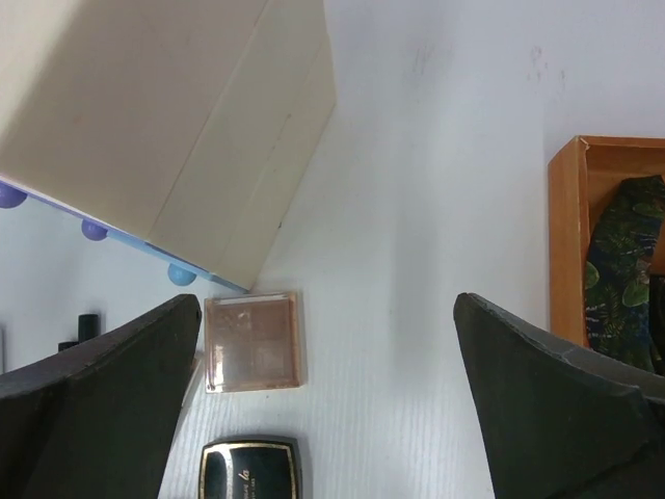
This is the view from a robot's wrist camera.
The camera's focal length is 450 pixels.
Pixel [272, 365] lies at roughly 315 mm from the camera.
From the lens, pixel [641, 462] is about 61 mm away.
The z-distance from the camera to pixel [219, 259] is 257 mm.
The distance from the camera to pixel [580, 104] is 348 mm.
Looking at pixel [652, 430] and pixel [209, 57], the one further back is pixel [209, 57].
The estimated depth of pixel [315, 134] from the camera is 342 mm.
